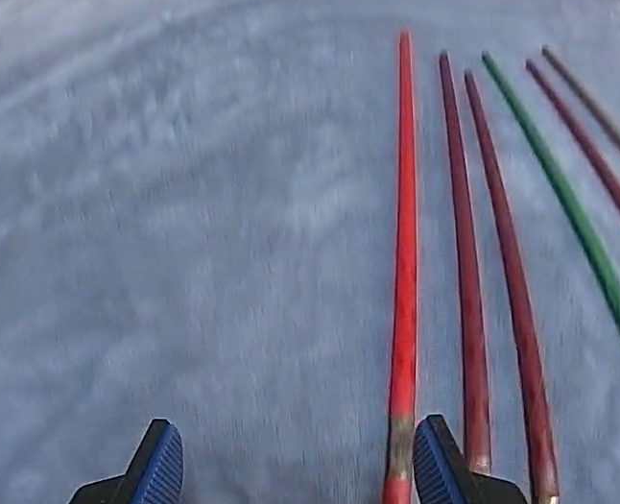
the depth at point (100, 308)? Approx. 19.6 cm
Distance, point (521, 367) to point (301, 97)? Approx. 15.2 cm
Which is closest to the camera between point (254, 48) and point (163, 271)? Point (163, 271)
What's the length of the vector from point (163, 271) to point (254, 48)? Approx. 13.7 cm
